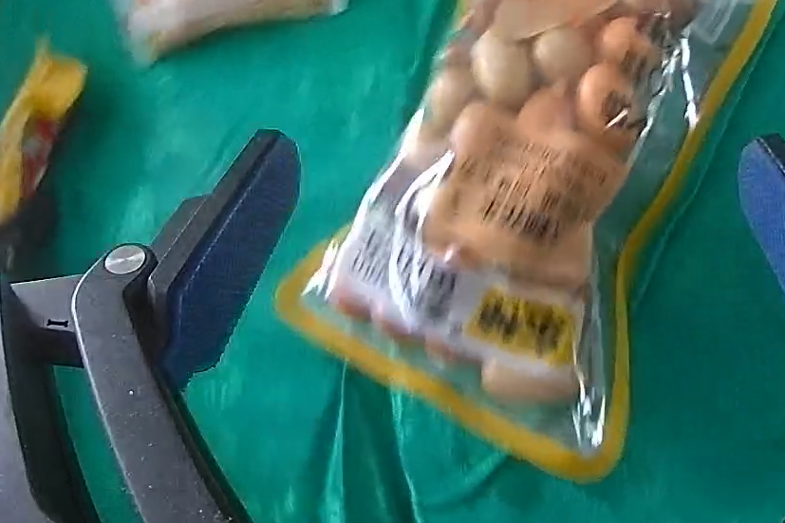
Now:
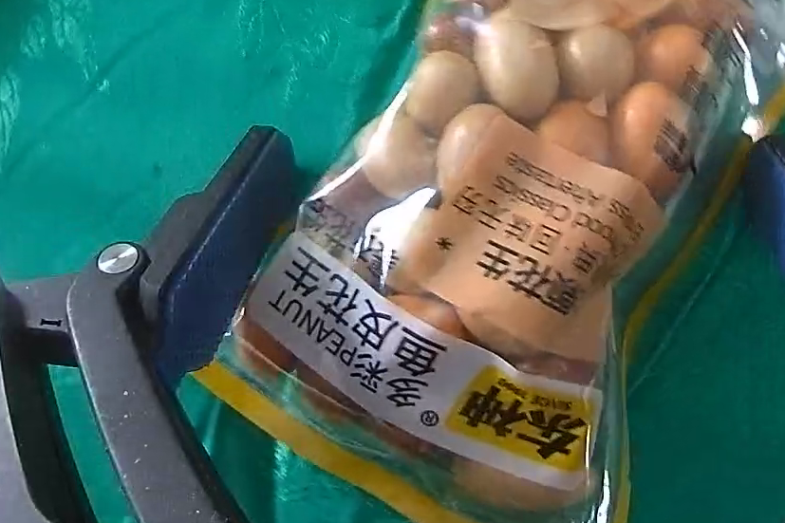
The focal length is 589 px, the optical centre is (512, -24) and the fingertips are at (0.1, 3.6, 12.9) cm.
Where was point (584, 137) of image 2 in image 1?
[550, 112]
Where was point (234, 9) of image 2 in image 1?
[299, 87]
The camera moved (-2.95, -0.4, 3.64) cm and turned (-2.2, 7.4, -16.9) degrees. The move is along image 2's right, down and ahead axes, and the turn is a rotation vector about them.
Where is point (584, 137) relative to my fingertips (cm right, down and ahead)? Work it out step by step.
In image 1: (550, 112)
Lens distortion: small
Corrected for the turn = (550, 112) rotated by (2.2, -7.4, 16.9) degrees = (437, 83)
Shift in x = 437 - 584 = -147 px
Pixels from centre = 437 - 512 = -75 px
Depth = (focal length * move right - pixels from centre * move ahead) / shift = (589 * (-2.95) - (-75) * 3.64) / (-147) = (-1737.55 - (-273)) / (-147) = -1464.55 / (-147) = 10.0 cm
Right of the camera = (x - centre x) * depth / focal length = (584 - 512) * 10.0 / 589 = 1.2 cm
Down from the camera = (y - centre y) * depth / focal length = (137 - (-24)) * 10.0 / 589 = 2.7 cm
Offset = (right, down, depth) - fingertips = (1.2, 2.7, 10.0) - (0.1, 3.6, 12.9) = (1.1, -0.9, -2.9) cm
Between the fingers? maybe
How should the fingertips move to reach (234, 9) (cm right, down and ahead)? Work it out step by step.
In image 1: (299, 87)
Lens distortion: too large to triangulate
Depth ≈ 13.5 cm
Right of the camera ≈ -6.9 cm
Down from the camera ≈ 0.8 cm
Offset = (right, down, depth) - fingertips = (-6.9, 0.8, 13.5) - (0.1, 3.6, 12.9) = (-7.0, -2.8, 0.6) cm
Between the fingers? no
